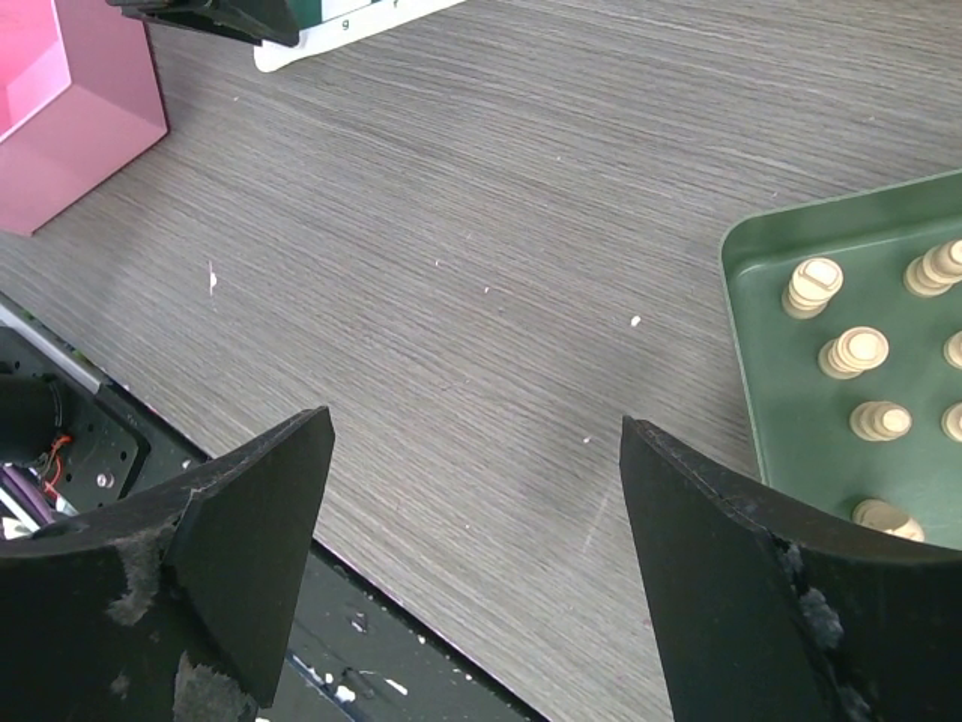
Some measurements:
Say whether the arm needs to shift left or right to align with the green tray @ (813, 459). right
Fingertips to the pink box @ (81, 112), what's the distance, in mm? 384 millimeters
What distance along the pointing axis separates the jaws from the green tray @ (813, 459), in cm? 4.6 centimeters
